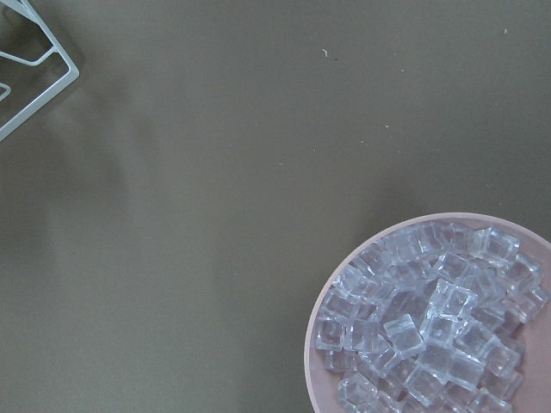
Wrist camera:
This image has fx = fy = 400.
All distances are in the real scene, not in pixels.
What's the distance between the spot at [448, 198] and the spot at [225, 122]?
Straight line: 211 mm.
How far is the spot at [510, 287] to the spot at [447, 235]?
Somewhere around 66 mm.
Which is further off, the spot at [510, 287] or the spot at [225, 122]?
The spot at [225, 122] sits farther back.
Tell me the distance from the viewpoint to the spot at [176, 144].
Approximately 367 mm.
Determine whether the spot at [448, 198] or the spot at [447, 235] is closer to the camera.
The spot at [447, 235] is closer.
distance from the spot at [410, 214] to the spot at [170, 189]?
Around 220 mm.
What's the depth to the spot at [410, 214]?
Maybe 359 mm.
